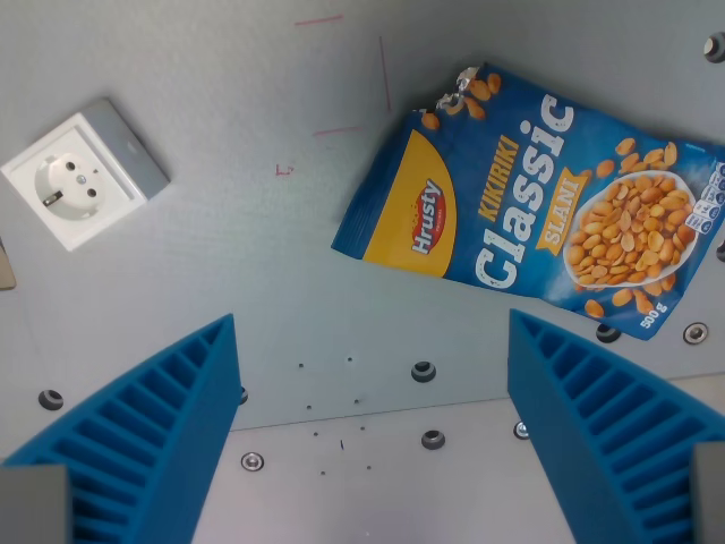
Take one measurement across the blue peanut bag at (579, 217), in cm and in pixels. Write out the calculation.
True span ≈ 22.5 cm
Opposite edges: (382, 147), (700, 260)
Span in the image = √((700 − 382)² + (260 − 147)²) = 337 px
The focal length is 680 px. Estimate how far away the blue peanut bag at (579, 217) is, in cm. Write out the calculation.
Depth = focal length × true span ÷ span in the image = 680 × 22.5 ÷ 337 = 45.4 cm
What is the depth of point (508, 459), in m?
0.552
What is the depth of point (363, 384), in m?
0.520
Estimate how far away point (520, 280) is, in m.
0.459
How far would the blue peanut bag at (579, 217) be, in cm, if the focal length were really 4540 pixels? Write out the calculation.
Depth = focal length × true span ÷ span in the image = 4540 × 22.5 ÷ 337 = 303.1 cm
